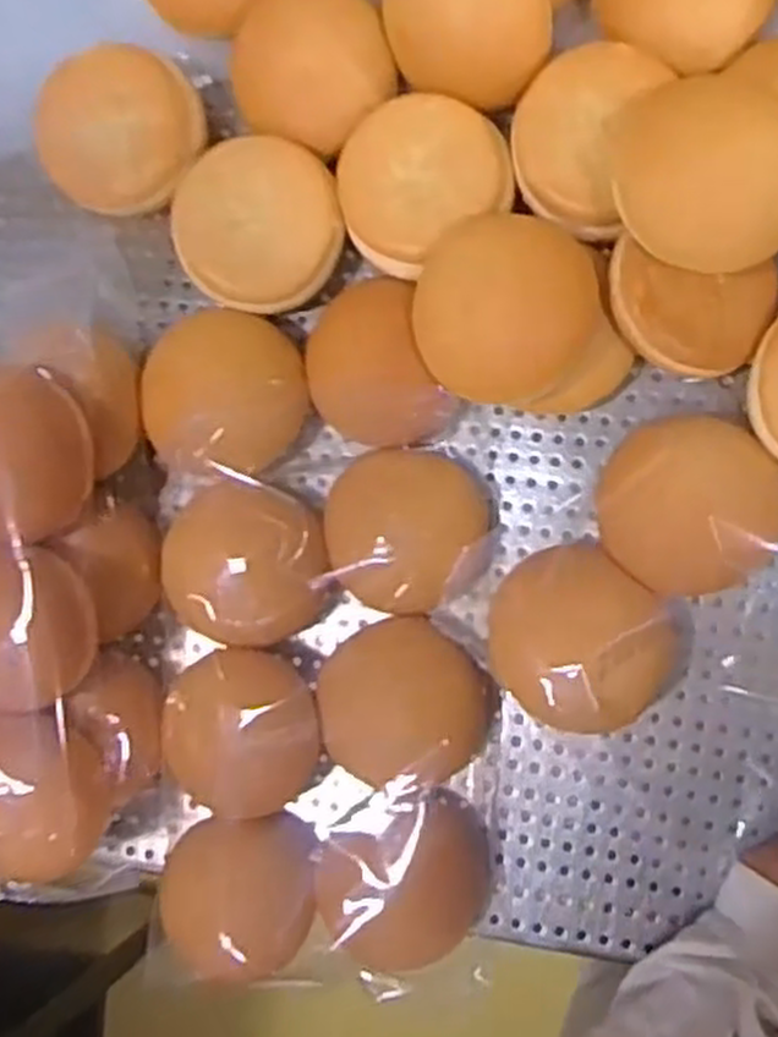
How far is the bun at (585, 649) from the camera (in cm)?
54.5
